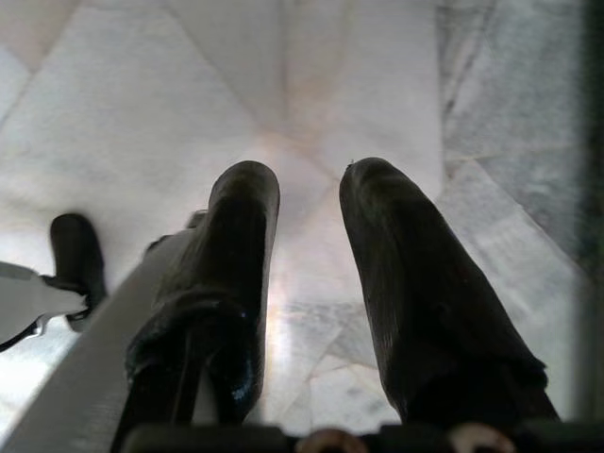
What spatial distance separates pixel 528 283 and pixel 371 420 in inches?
14.78

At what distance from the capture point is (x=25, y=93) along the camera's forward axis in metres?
0.600

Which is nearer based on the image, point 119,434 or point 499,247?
point 119,434

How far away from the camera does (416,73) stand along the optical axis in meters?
0.624

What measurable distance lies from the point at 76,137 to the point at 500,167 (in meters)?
0.699

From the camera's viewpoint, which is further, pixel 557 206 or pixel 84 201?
pixel 557 206

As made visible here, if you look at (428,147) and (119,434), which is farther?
(428,147)

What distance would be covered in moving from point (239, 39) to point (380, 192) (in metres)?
0.609

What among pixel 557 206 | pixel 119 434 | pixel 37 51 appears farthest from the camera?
pixel 557 206

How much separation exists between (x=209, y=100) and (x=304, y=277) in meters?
0.328

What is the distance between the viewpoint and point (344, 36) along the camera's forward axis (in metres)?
0.611

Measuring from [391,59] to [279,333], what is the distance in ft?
1.624

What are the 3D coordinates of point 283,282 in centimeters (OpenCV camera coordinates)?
(-3.2, 10.5, 65.6)

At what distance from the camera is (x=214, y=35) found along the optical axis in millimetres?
601

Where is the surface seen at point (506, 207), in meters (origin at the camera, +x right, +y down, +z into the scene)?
(0.354, -0.025, 0.660)

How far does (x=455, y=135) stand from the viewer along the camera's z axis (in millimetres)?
640

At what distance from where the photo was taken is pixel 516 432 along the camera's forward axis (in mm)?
61

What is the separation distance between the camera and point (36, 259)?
0.616 m

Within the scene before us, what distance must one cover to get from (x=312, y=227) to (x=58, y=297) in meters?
0.380

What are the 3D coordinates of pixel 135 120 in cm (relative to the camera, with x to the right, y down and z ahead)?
(-26.3, -16.0, 60.1)

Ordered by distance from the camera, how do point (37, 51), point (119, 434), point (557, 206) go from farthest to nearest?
point (557, 206), point (37, 51), point (119, 434)

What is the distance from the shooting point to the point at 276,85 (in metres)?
0.610

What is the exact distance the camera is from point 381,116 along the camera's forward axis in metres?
0.626
